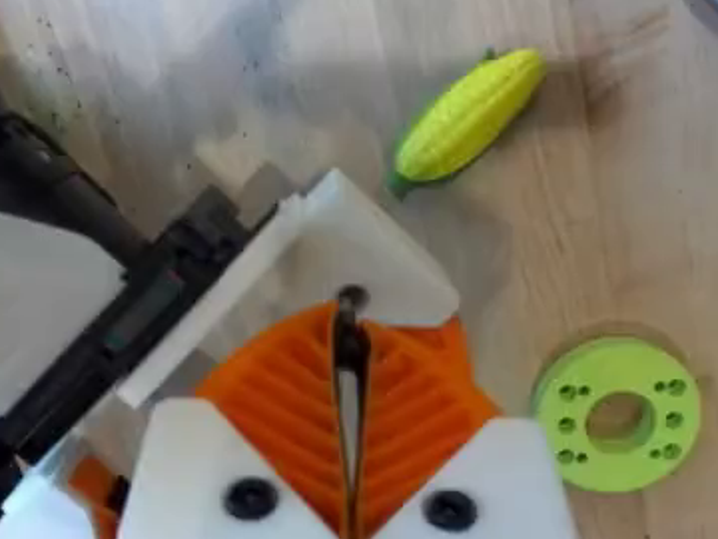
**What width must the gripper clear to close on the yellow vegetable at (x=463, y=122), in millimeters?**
My estimate is 33mm.

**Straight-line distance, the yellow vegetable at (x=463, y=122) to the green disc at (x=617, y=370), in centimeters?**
Close to 15.6cm.

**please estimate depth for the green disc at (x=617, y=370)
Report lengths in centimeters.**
Maybe 38.9cm.

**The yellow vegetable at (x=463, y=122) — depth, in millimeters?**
Somewhere near 344mm.

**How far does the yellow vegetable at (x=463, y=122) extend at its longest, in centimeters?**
It's 9.2cm long.

